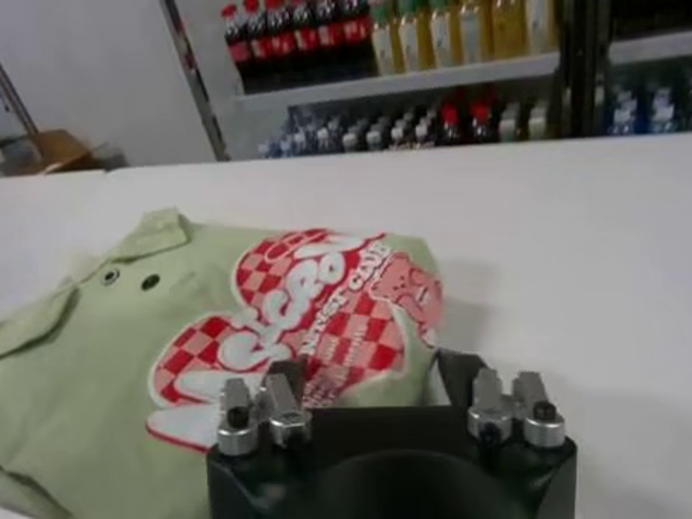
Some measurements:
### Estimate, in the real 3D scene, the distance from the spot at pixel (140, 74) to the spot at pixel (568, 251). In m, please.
2.50

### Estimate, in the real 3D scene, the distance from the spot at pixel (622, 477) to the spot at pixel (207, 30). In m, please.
1.48

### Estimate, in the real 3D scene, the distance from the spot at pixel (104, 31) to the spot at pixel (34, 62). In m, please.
0.60

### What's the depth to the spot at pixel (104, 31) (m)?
2.26

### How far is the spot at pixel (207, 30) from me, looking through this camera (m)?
1.36

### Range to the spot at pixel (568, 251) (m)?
0.31

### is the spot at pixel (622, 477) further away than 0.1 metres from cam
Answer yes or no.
yes

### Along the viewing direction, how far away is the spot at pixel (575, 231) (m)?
0.33

